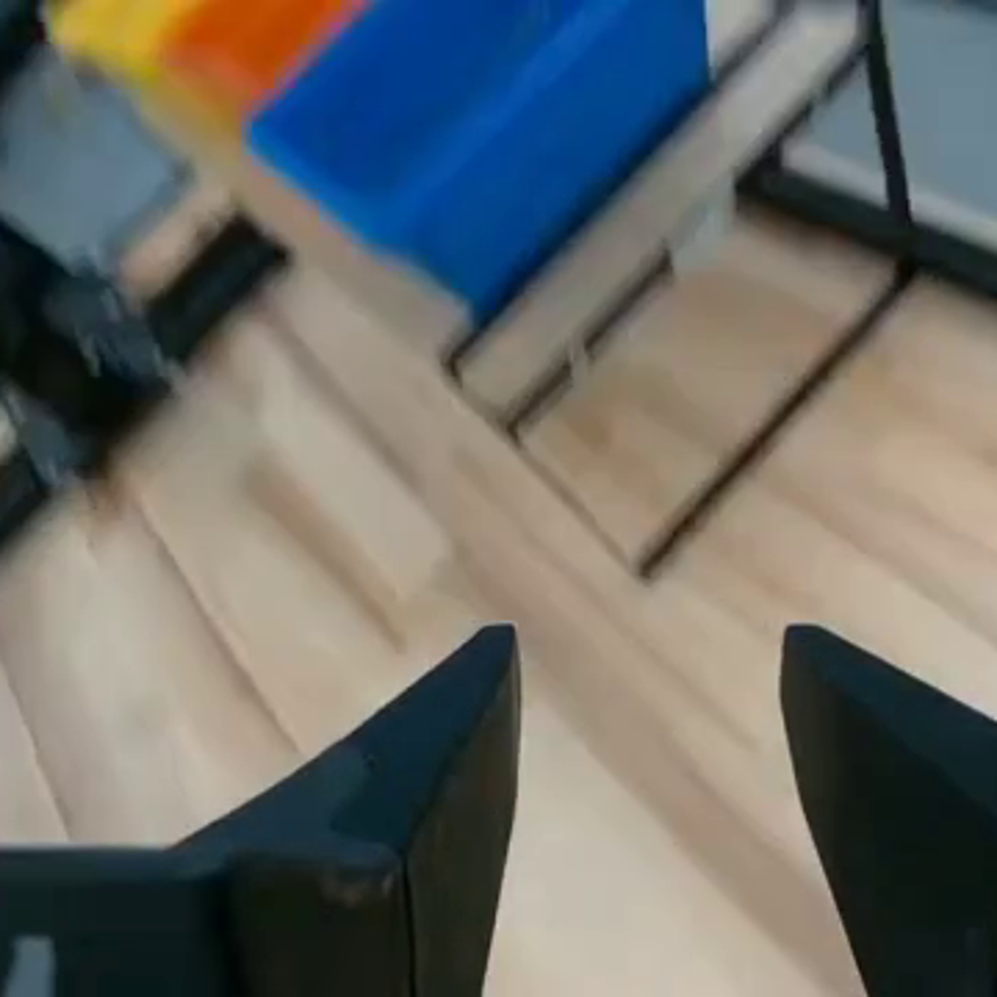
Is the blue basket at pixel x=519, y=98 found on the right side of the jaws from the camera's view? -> No.
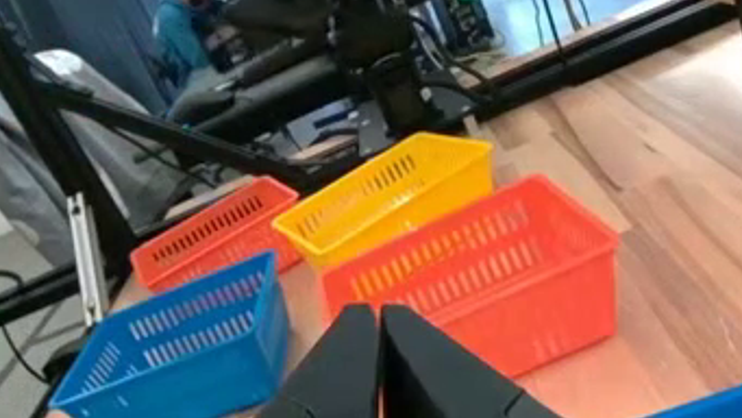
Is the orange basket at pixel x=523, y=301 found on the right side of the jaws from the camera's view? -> Yes.
